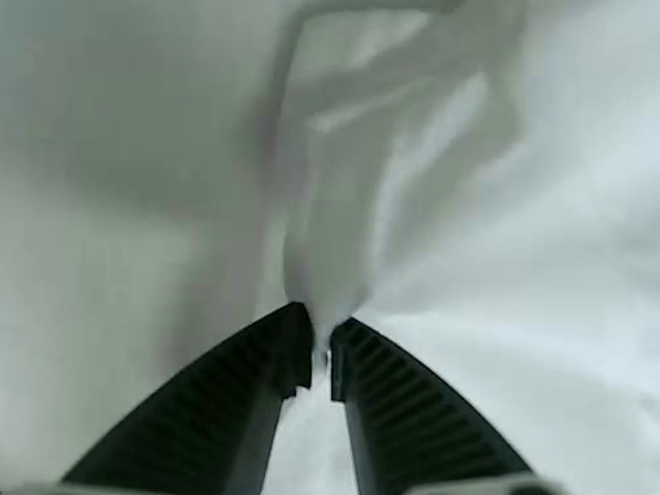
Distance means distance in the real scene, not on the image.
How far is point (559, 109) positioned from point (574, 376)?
0.074 meters

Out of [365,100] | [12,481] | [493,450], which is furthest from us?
[12,481]

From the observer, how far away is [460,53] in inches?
4.78

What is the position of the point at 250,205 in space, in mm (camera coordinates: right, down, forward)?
(-19, -10, 140)

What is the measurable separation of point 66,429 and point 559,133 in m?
0.151

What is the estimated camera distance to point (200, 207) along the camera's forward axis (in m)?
0.140

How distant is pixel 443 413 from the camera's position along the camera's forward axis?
0.326 feet

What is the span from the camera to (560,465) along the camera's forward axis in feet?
0.564

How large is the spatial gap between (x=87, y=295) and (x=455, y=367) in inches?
3.77

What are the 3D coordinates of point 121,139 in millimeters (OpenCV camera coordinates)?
(-47, -24, 133)

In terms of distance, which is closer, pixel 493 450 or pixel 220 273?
pixel 493 450

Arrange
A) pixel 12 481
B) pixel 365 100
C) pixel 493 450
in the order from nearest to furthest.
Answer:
pixel 493 450, pixel 365 100, pixel 12 481

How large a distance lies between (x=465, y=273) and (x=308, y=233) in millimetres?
38

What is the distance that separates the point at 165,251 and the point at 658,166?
0.116m

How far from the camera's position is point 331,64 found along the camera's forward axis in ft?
0.403

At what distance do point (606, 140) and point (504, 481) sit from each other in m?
0.082

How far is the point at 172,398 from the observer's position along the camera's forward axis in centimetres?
10.1

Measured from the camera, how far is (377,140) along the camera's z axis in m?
0.128

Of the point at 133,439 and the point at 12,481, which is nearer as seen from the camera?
the point at 133,439

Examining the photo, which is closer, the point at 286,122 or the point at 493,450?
the point at 493,450

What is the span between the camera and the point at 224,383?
4.16 inches

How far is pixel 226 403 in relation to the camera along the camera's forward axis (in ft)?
0.329

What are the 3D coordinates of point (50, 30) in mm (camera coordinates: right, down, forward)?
(-59, -45, 123)
